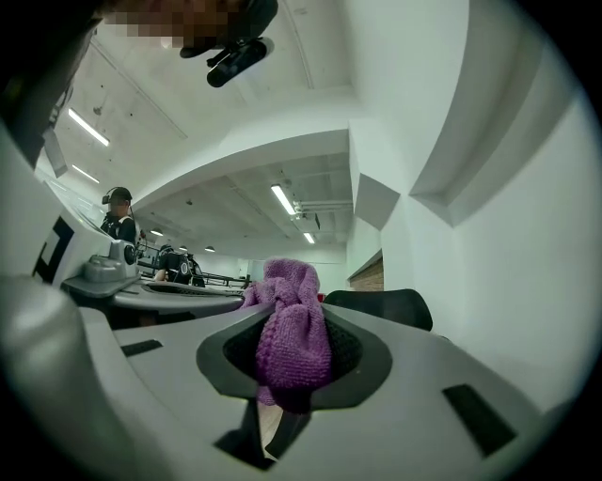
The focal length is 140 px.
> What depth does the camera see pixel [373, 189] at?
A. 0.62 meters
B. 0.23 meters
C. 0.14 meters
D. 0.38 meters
A.
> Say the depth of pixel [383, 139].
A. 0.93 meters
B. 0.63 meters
B.
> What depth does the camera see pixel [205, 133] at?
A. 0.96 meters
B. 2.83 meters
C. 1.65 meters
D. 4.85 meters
C.
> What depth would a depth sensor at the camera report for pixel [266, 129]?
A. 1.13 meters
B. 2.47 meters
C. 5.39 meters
A.
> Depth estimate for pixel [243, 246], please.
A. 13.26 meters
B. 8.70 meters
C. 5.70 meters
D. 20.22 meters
C.
